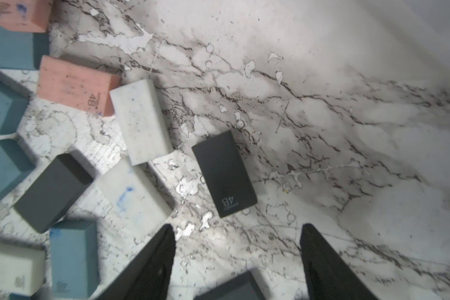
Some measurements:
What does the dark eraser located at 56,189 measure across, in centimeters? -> 2.6 cm
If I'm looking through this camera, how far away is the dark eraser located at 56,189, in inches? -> 5.0 in
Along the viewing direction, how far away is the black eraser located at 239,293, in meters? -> 0.124 m
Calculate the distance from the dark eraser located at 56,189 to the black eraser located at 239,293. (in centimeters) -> 12.8 cm
